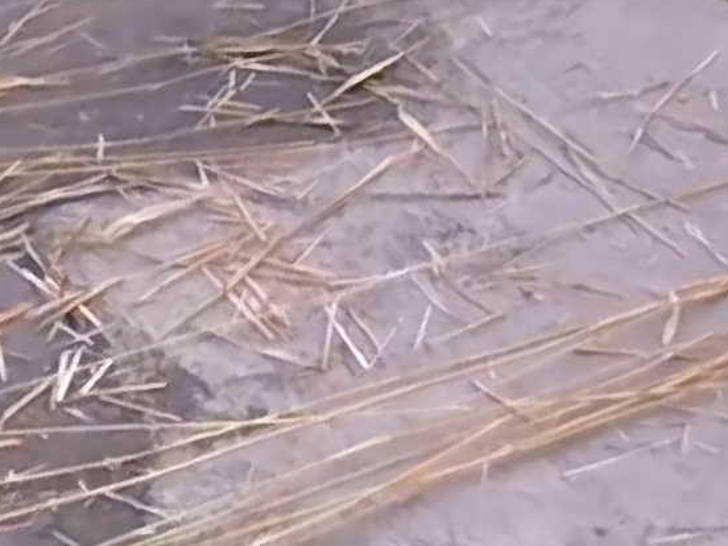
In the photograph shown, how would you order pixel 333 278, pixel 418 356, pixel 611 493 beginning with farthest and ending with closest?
pixel 333 278, pixel 418 356, pixel 611 493

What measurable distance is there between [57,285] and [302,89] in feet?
2.023

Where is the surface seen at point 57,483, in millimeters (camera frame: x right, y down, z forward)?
(-371, 255, 1171)

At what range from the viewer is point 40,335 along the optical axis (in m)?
1.367

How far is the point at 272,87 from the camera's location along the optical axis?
180.5 centimetres

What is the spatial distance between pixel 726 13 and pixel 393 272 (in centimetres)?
92.1

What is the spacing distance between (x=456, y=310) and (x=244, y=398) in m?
0.337

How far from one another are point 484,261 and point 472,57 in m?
0.525

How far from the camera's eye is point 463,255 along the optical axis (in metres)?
1.475

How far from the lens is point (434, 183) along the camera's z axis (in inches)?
63.15

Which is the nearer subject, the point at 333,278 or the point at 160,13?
the point at 333,278

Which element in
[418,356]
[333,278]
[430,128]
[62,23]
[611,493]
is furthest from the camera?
[62,23]

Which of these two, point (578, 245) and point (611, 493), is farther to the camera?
point (578, 245)

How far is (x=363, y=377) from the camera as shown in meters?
1.317

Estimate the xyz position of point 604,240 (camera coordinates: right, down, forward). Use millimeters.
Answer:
(379, -51, 1501)

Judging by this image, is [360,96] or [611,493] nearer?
[611,493]

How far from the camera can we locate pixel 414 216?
5.136 ft

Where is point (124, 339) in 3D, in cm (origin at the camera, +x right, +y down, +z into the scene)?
(-33.3, 9.3, 135.1)

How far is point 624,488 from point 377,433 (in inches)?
12.28

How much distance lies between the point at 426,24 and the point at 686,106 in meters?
0.535

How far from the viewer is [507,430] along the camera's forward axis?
1217 millimetres

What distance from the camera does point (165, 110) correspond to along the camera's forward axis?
1.756 meters

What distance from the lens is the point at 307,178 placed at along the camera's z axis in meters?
1.645
